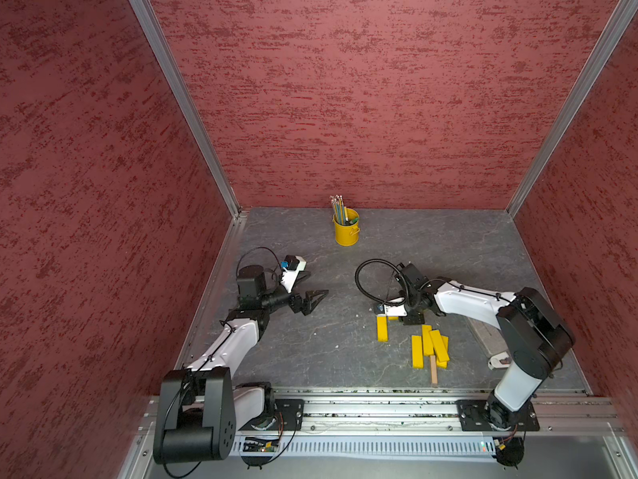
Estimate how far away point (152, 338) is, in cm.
78.8
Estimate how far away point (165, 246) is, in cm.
83.1
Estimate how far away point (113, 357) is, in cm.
65.6
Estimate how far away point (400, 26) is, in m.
0.749
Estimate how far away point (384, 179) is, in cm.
114.9
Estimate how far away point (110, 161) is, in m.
0.647
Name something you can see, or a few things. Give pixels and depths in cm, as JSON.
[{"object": "natural wooden block", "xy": [433, 363], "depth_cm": 82.7}, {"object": "yellow metal pencil bucket", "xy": [344, 235], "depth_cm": 108.2}, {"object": "bundle of coloured pencils", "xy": [341, 218], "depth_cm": 105.9}, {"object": "white slotted cable duct", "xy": [285, 446], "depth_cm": 70.8}, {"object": "aluminium base rail", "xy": [434, 412], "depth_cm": 76.9}]
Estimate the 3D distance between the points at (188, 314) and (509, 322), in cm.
94.3
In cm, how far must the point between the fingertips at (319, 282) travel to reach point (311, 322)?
16.9
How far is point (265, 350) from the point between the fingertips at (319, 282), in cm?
26.9
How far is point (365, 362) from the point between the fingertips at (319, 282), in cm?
27.1
